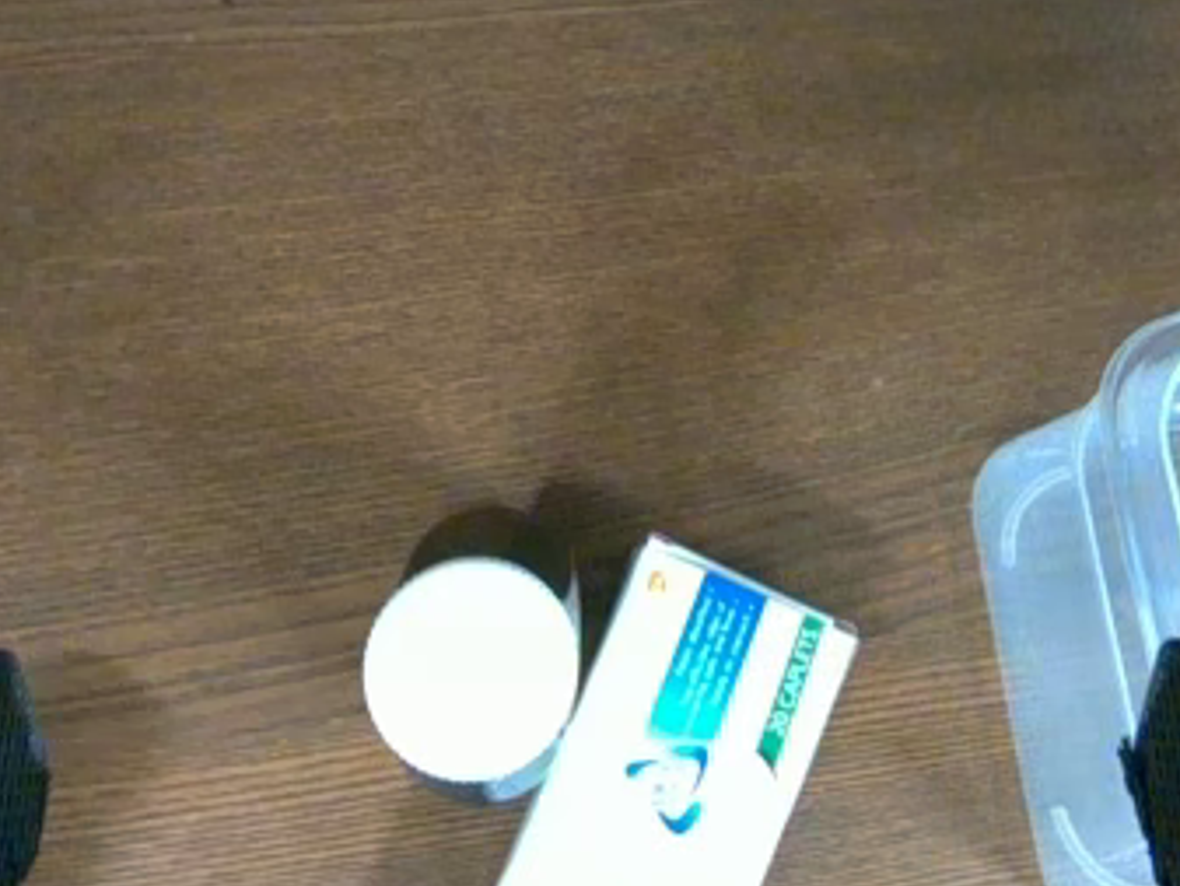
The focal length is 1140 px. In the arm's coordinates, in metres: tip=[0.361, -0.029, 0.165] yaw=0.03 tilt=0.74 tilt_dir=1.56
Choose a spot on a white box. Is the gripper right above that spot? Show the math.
White box: pixel (667, 761)
Where the gripper would land: (572, 682)
Gap right in the picture ≈ 0.021 m
Gap up in the picture ≈ -0.018 m
Picture right, in the arm's axes = (cos(yaw), sin(yaw)) = (cos(0.03), sin(0.03)) = (1.000, 0.030)
Picture up, in the arm's axes = (-sin(yaw), cos(yaw)) = (-0.030, 1.000)
Move = gap right × picture right + gap up × picture up = 0.021 × (1.000, 0.030) + (-0.018) × (-0.030, 1.000) = (0.022, -0.017) m
Goal = tip + move = (0.361, -0.029) + (0.022, -0.017) = (0.383, -0.046) m
Distance to move = √(0.022² + (-0.017)²) = 0.028 m
Lined up (within 0.02 m)? 0.028 ≥ 0.02, so no
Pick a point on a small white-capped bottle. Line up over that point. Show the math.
Small white-capped bottle: pixel (467, 674)
Where the gripper would land: (572, 682)
Gap right in the picture ≈ -0.014 m
Gap up in the picture ≈ 0.001 m
Picture right, in the arm's axes = (cos(yaw), sin(yaw)) = (cos(0.03), sin(0.03)) = (1.000, 0.030)
Picture up, in the arm's axes = (-sin(yaw), cos(yaw)) = (-0.030, 1.000)
Move = gap right × picture right + gap up × picture up = -0.014 × (1.000, 0.030) + 0.001 × (-0.030, 1.000) = (-0.014, 0.001) m
Goal = tip + move = (0.361, -0.029) + (-0.014, 0.001) = (0.347, -0.028) m
Distance to move = √((-0.014)² + 0.001²) = 0.014 m
Lined up to begin with (within 0.02 m)? 0.014 < 0.02, so yes
